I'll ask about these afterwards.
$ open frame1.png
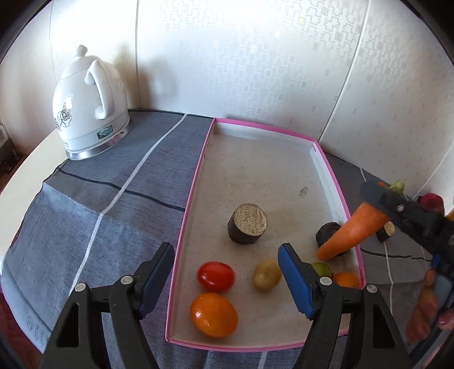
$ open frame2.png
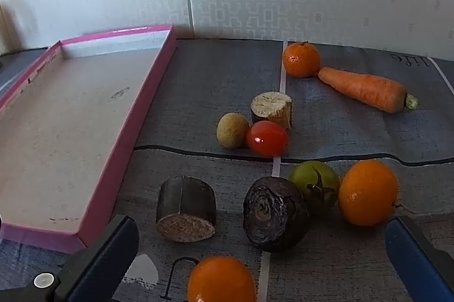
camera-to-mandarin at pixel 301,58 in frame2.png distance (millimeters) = 291
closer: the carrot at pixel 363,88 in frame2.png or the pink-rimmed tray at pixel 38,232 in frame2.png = pink-rimmed tray
